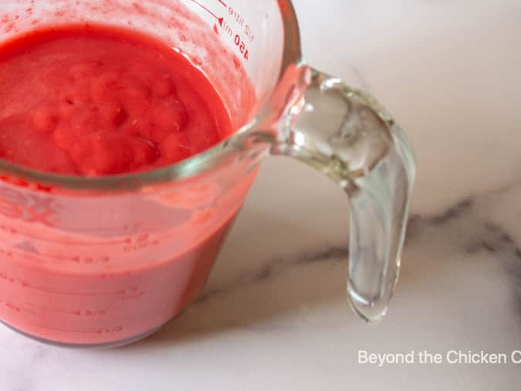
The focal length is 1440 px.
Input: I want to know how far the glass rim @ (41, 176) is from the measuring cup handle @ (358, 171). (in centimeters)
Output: 8.3 centimeters
